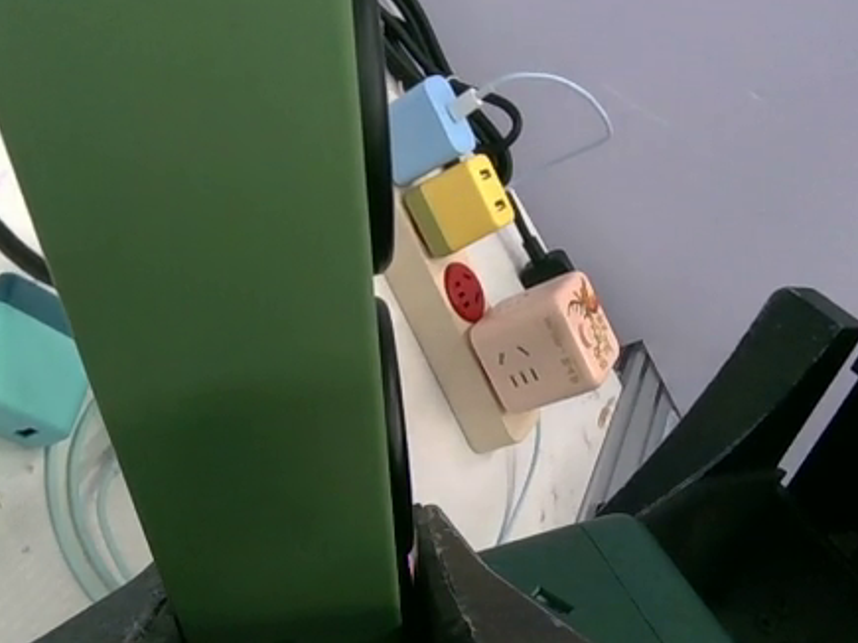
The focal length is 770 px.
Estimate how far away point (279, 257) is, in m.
0.073
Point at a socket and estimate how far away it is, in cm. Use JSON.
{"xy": [415, 275], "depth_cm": 43.5}
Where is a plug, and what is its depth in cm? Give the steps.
Pixel: (462, 204)
Edges: (416, 228), (502, 184)
Apparent span = sqrt((502 - 416)^2 + (228 - 184)^2) = 97 px
Physical span ≈ 5.1 cm
Distance from the camera = focal length * physical span / apparent span = 770 * 5.1 / 97 = 40.5 cm
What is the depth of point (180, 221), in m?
0.070
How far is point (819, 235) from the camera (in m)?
0.588
